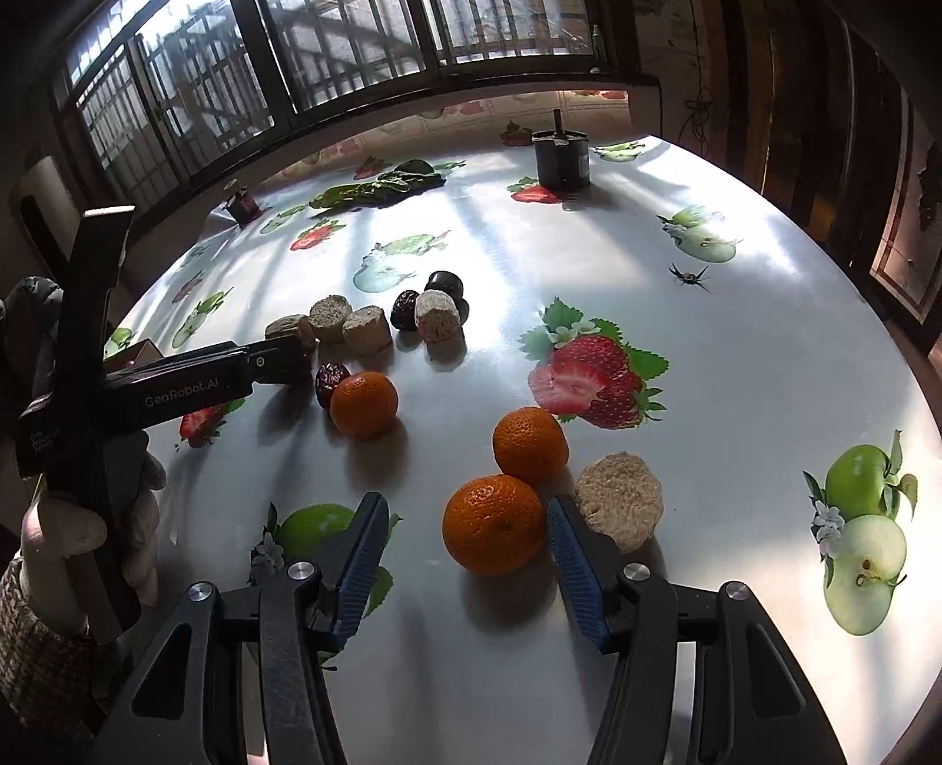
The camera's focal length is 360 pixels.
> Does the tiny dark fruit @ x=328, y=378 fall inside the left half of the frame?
yes
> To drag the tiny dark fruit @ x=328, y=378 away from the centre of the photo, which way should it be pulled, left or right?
left
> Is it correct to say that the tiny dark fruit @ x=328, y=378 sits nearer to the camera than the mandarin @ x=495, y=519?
no
